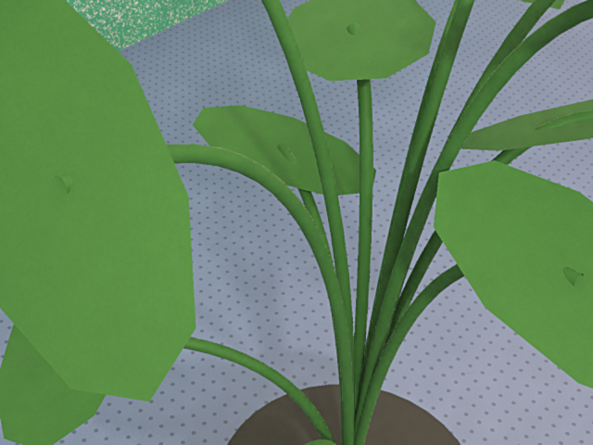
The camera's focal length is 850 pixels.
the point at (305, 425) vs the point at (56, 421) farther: point at (305, 425)
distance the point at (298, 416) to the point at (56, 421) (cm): 14.1
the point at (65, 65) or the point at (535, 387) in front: point at (65, 65)
